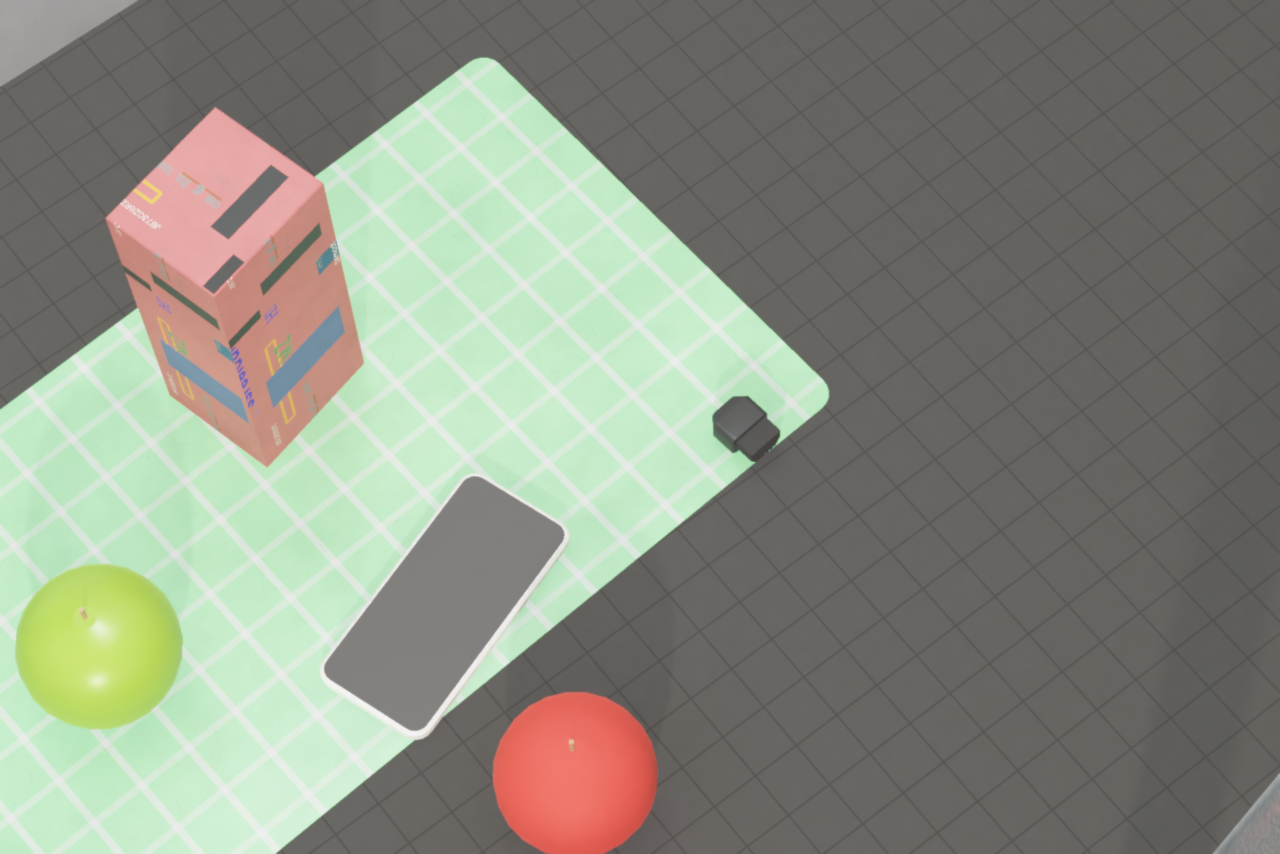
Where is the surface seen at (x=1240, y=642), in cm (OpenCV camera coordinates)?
(31.0, 11.1, 157.3)

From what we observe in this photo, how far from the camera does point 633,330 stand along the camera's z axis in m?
1.660

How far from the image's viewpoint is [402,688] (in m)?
1.563

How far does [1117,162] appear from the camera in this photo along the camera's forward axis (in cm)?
170.0

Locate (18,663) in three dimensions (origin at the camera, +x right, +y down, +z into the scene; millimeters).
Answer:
(-312, 119, 1528)

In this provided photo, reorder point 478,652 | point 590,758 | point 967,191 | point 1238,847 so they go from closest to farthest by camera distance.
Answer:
point 1238,847 → point 590,758 → point 478,652 → point 967,191

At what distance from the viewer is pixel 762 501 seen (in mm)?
1614

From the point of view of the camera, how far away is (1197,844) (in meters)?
1.526

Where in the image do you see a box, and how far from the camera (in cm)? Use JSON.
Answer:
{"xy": [239, 285], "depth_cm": 147.0}

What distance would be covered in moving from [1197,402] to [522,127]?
16.01 inches

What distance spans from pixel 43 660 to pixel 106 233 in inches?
11.44

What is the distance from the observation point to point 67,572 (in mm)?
1535

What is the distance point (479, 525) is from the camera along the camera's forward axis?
5.257ft

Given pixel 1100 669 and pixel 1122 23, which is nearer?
pixel 1100 669

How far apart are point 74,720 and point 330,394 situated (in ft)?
0.763

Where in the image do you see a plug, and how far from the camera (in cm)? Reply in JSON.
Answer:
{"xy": [744, 428], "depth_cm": 161.5}

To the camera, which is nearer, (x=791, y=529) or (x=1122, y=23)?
(x=791, y=529)

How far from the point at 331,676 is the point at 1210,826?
453mm

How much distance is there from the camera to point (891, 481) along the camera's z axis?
1.618m
